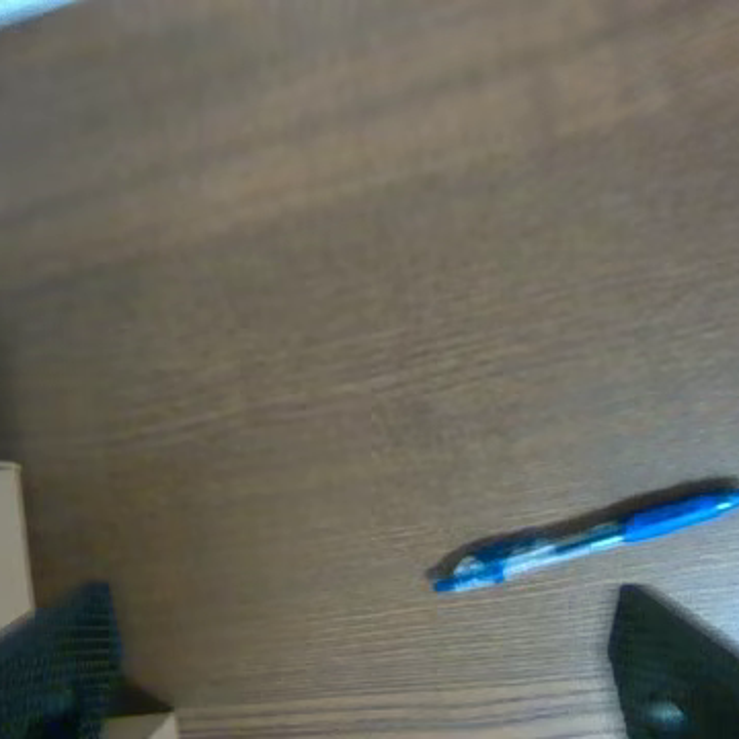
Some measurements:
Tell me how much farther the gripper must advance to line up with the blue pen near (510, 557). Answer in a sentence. Projected onto the approach axis, the distance from the fingertips to the blue pen near (510, 557) comes to 17.0 cm.
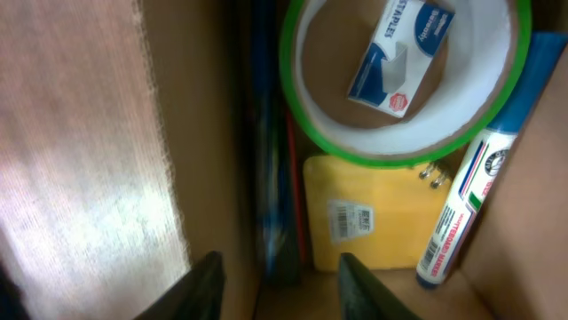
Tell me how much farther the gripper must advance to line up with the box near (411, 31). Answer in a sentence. Projected onto the approach axis, the distance from the fingertips to the box near (411, 31) comes to 7.5 cm.
